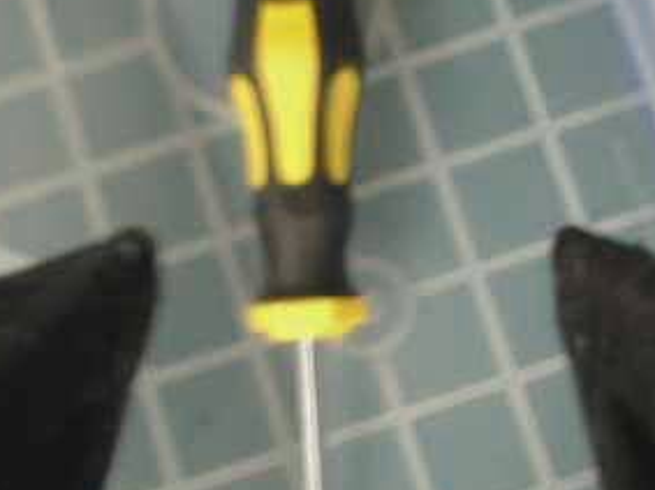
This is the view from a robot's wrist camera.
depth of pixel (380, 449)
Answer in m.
0.331 m
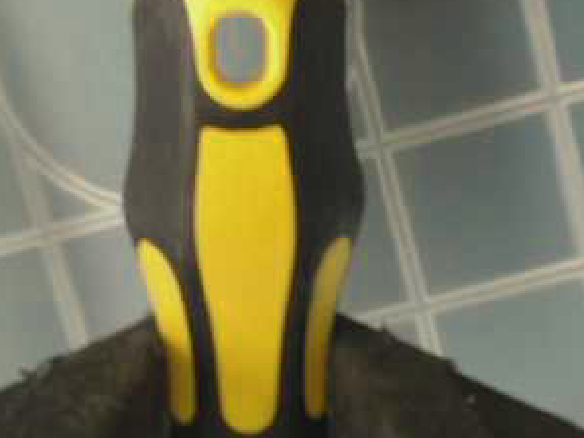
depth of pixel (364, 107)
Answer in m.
0.194 m
